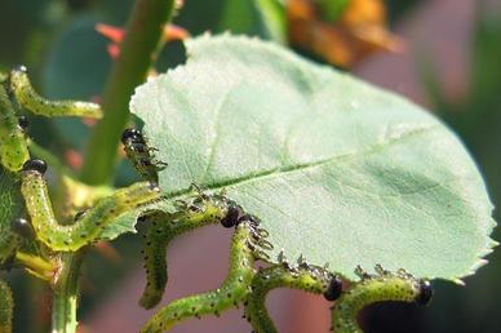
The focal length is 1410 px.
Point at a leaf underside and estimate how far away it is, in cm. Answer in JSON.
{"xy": [319, 159], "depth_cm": 14.6}
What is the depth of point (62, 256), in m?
0.130
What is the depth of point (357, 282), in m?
0.139
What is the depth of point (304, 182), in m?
0.143
